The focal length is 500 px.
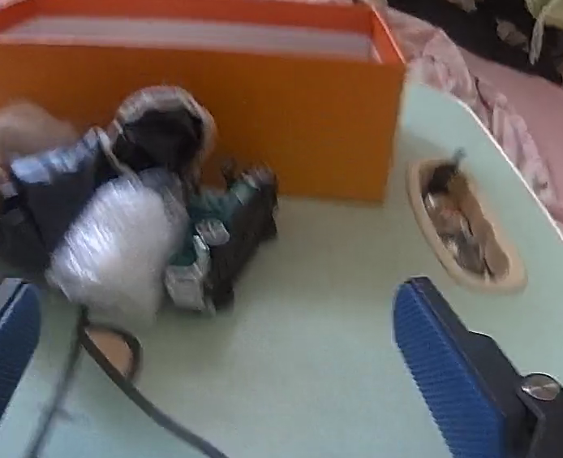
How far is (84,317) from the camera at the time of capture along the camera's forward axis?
15.7 cm

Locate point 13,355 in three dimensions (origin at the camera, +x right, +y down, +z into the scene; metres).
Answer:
(-0.051, 0.027, 0.087)

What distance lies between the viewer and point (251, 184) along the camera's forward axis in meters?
0.181

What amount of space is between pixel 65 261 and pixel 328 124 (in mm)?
120

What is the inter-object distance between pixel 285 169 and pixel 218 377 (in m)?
0.104

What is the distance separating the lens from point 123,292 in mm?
138

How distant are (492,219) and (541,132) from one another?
562 mm

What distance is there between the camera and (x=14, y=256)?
160mm

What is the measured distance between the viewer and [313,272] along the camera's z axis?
18.8 centimetres

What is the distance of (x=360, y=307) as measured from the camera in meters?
0.175

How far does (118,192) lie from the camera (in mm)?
150

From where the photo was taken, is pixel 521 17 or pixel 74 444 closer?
pixel 74 444

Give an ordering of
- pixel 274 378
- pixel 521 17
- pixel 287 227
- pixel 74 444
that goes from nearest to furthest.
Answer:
pixel 74 444 → pixel 274 378 → pixel 287 227 → pixel 521 17

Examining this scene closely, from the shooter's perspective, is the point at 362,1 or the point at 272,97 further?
the point at 362,1

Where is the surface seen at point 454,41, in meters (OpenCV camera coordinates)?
(0.388, -0.391, 0.991)

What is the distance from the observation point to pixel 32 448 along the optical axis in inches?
4.51

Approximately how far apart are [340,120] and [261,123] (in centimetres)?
3.3

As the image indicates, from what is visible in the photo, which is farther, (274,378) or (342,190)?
(342,190)

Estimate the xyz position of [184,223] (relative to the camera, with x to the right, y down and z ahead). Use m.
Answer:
(-0.031, -0.001, 0.160)

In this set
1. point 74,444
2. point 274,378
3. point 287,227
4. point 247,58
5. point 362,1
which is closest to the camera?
point 74,444

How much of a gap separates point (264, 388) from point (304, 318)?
0.105 feet

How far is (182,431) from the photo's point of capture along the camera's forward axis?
129mm

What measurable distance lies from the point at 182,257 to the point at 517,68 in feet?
3.159
